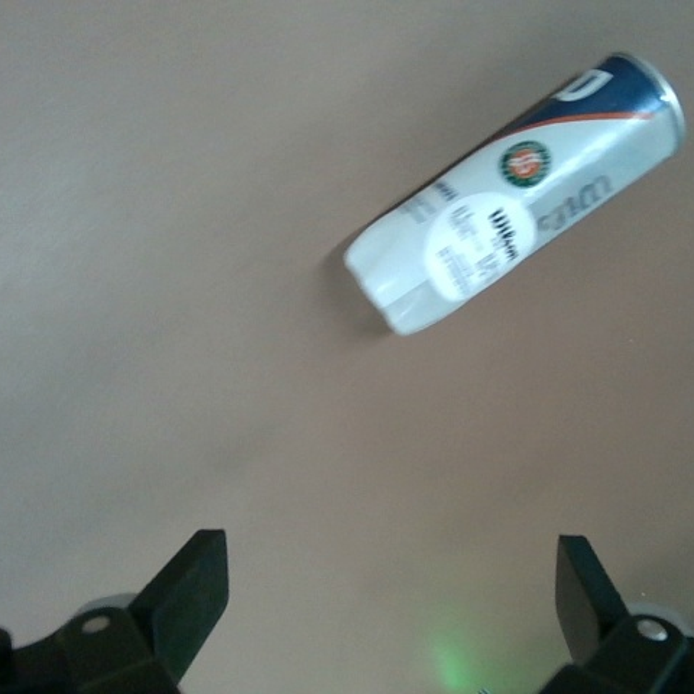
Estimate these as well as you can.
the can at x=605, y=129 fingertip range: 27.1 cm
